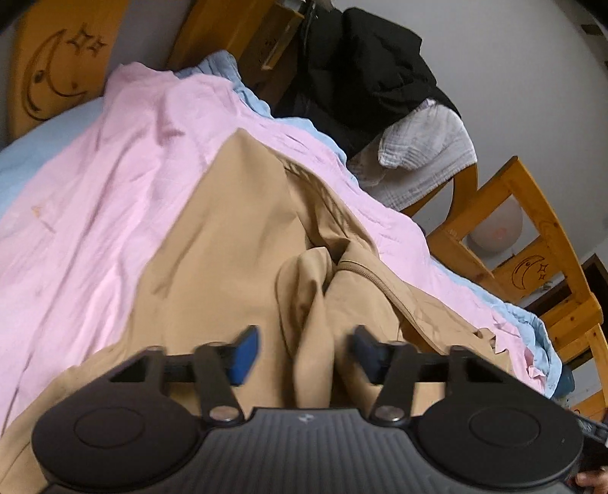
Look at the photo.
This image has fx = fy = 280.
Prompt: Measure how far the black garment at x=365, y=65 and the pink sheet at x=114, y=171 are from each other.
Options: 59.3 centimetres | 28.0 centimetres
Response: 59.3 centimetres

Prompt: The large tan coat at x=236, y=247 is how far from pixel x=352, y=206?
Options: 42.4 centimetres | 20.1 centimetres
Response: 20.1 centimetres

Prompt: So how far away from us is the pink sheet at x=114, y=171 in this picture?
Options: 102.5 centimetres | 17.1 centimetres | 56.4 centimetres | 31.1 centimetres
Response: 17.1 centimetres

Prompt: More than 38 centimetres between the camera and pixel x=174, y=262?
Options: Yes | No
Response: No

